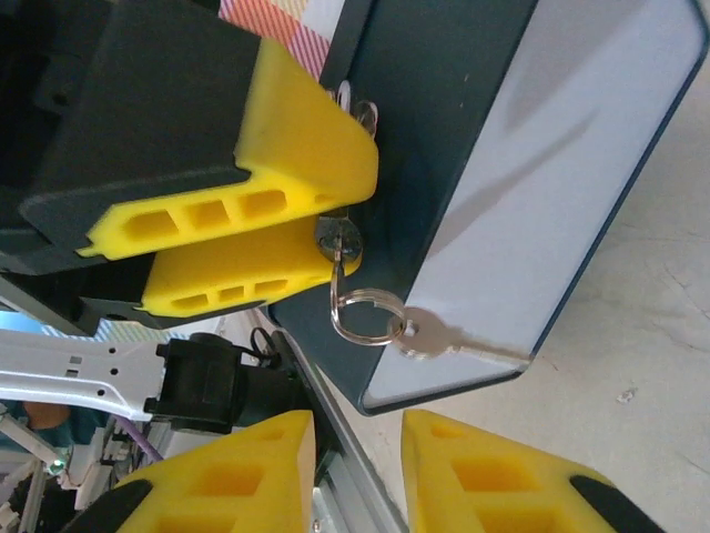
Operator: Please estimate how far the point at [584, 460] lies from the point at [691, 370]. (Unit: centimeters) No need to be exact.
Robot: about 7 centimeters
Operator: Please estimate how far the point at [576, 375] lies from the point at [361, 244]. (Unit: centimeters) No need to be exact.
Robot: about 18 centimeters
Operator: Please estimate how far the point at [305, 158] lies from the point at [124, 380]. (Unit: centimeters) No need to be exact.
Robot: about 34 centimeters
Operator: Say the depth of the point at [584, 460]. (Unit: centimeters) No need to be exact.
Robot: about 22 centimeters
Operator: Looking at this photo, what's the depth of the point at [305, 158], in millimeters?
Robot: about 92 millimeters
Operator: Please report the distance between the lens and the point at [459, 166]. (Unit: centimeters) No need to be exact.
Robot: about 12 centimeters
